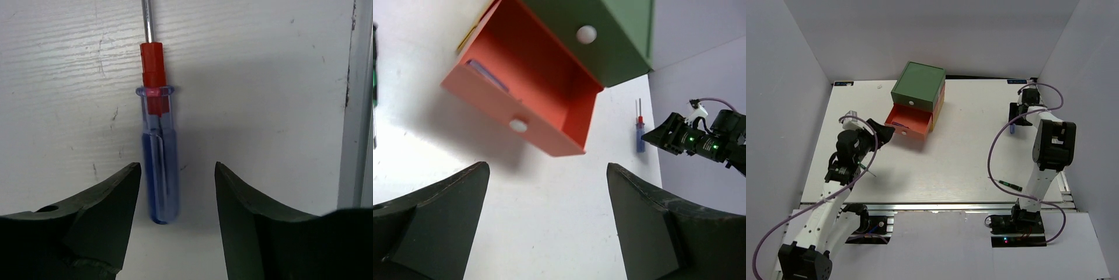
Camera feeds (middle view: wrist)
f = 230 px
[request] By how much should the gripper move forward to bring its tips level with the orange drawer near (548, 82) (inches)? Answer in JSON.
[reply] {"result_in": 8.8}
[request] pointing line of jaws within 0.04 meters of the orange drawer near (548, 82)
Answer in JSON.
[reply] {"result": false}
